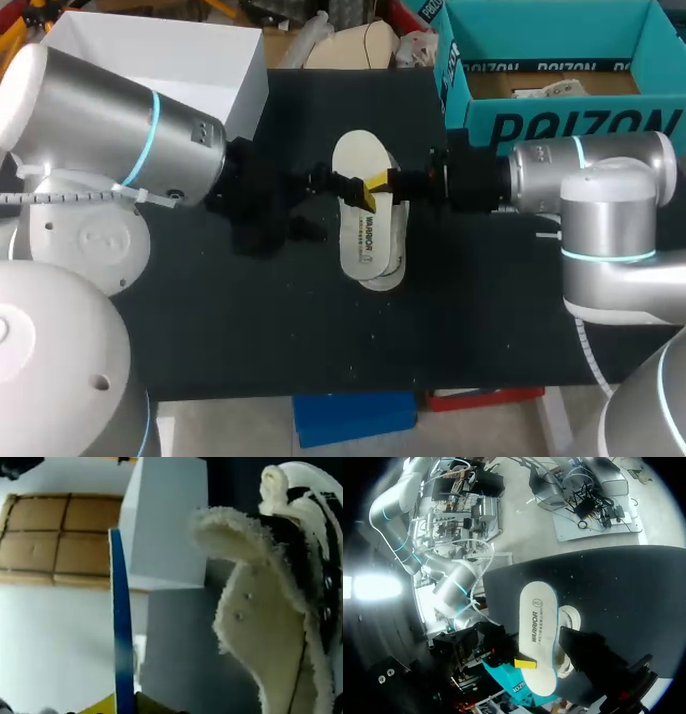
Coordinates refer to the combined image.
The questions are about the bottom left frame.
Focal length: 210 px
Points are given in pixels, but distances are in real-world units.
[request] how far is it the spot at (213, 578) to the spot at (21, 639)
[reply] 4.9 feet
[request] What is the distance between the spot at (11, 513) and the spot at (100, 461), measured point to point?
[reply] Straight line: 3.3 feet.
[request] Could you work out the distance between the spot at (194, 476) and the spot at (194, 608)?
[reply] That's roughly 0.9 feet.
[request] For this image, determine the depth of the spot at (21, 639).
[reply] 4.0 feet from the camera.
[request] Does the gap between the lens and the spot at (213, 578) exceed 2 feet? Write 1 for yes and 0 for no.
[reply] 0
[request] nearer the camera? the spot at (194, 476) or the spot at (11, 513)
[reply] The spot at (194, 476) is nearer.
